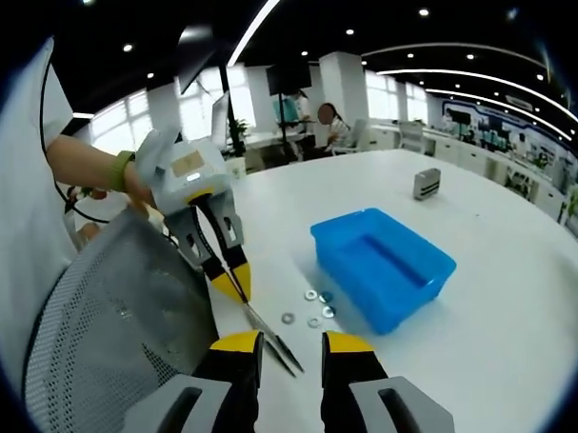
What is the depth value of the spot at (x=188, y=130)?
approx. 344.6 centimeters
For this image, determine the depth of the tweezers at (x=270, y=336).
approx. 18.4 centimeters
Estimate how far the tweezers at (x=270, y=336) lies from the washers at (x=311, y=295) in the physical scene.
approx. 7.2 centimeters
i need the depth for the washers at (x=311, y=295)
approx. 22.9 centimeters
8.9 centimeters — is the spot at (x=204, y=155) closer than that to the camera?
no
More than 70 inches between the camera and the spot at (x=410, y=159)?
no
